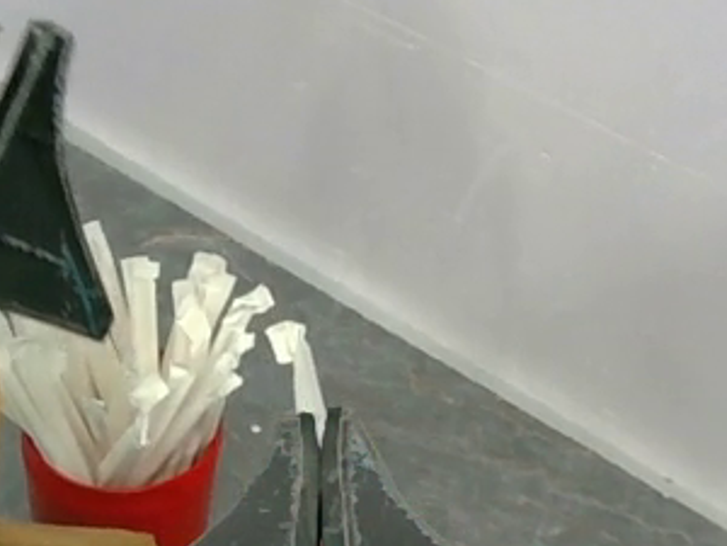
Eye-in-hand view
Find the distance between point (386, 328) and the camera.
85.4 cm

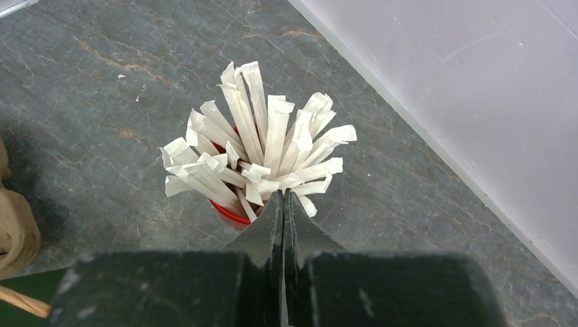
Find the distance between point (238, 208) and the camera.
27.9 cm

